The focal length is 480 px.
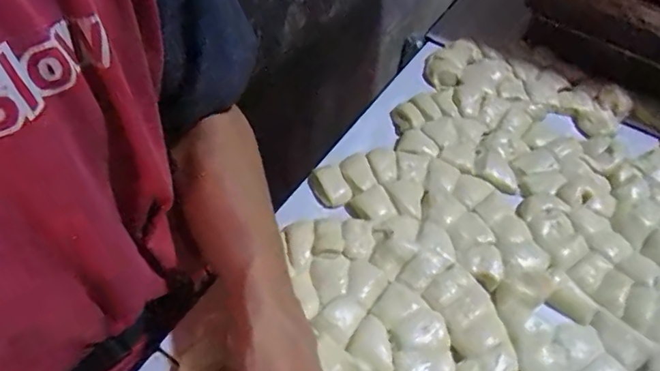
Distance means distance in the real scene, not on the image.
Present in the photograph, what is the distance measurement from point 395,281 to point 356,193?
4.06 inches

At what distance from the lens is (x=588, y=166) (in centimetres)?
51.9

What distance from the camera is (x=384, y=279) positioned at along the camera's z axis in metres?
0.416

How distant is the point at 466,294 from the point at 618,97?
1.076ft

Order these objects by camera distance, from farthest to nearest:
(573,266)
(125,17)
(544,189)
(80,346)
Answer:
(544,189)
(573,266)
(80,346)
(125,17)

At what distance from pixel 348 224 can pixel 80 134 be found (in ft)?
0.823

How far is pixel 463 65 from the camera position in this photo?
603 mm

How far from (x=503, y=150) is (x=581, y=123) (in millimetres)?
116

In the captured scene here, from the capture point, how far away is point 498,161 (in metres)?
0.515

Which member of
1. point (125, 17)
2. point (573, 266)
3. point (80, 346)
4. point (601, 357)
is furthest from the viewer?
point (573, 266)

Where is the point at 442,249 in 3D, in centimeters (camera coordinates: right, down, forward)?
(10.1, 5.8, 43.7)

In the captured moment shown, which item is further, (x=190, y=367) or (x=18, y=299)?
(x=190, y=367)

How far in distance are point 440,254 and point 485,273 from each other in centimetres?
4.3

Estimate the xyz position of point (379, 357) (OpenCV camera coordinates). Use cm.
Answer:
(3.8, 13.4, 37.6)

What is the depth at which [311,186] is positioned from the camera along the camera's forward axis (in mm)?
488

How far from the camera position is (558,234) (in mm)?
459

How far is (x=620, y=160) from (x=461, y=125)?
0.562 ft

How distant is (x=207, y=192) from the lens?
1.121ft

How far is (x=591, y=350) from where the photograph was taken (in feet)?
1.283

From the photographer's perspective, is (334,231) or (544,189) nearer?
(334,231)

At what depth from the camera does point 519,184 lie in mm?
500

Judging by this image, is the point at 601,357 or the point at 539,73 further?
the point at 539,73

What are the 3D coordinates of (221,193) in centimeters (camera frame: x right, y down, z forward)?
(-7.6, 0.6, 34.1)
